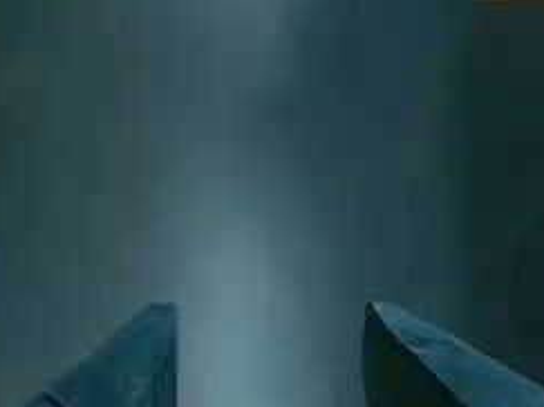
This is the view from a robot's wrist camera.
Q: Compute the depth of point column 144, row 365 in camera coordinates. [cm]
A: Roughly 8.2 cm
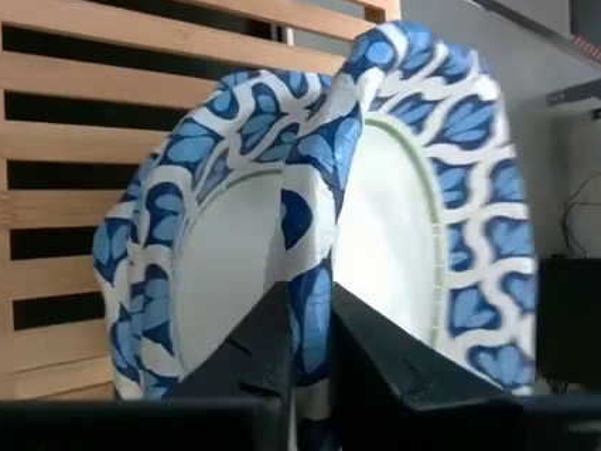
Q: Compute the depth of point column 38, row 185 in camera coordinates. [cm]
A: Roughly 18.2 cm
